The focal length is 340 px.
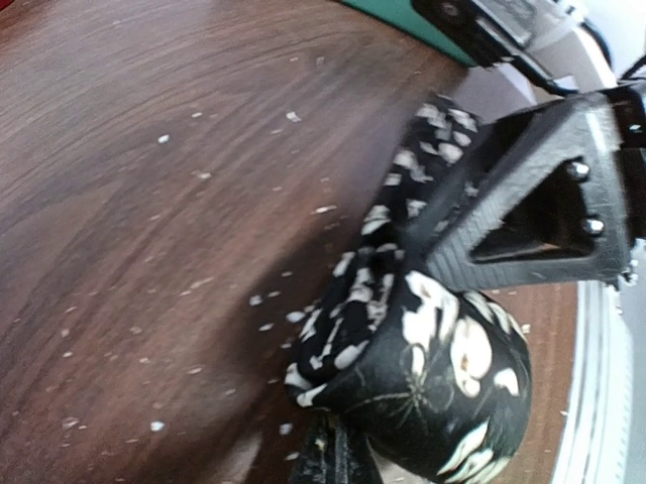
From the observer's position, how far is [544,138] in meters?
0.089

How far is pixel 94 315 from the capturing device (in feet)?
0.290

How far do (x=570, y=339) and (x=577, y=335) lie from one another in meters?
0.015

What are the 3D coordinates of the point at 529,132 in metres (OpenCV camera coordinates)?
(0.069, -0.042, 0.101)

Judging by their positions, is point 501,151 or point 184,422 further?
point 501,151

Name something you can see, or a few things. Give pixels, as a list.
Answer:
- black floral tie [434,388]

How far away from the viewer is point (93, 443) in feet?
0.237

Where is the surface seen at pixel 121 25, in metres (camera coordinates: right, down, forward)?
(-0.121, -0.130, 0.139)

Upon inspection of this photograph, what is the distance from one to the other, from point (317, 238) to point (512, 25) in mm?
116

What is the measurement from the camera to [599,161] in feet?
0.279

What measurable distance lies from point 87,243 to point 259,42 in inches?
6.18

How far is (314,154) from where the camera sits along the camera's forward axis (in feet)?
0.519

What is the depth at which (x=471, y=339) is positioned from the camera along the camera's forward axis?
9.3 centimetres

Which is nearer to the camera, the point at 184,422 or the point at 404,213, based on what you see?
the point at 184,422

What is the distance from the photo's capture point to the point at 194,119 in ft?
0.445

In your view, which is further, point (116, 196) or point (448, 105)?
point (448, 105)

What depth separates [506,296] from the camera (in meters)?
0.181
